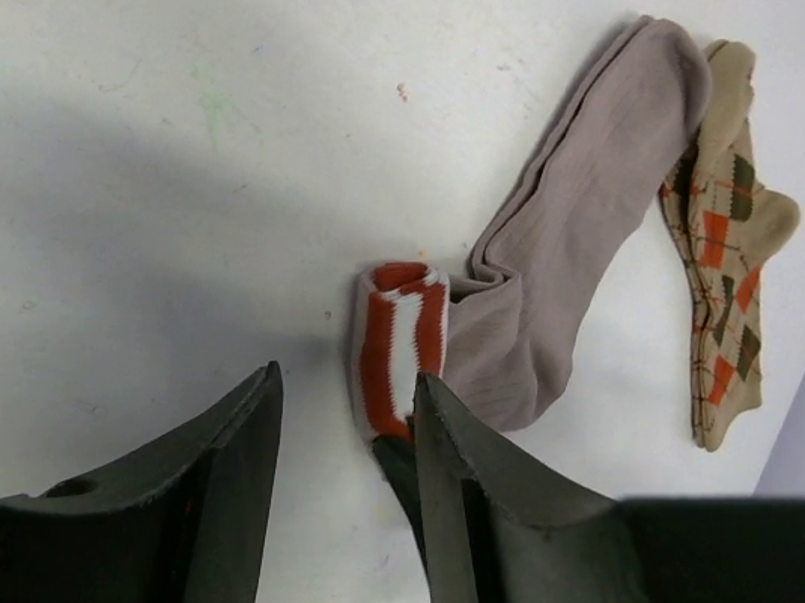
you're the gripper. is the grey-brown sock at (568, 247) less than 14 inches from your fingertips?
Yes.

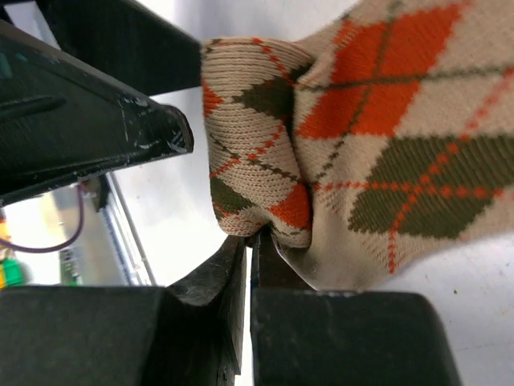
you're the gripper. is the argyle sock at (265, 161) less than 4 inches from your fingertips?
Yes.

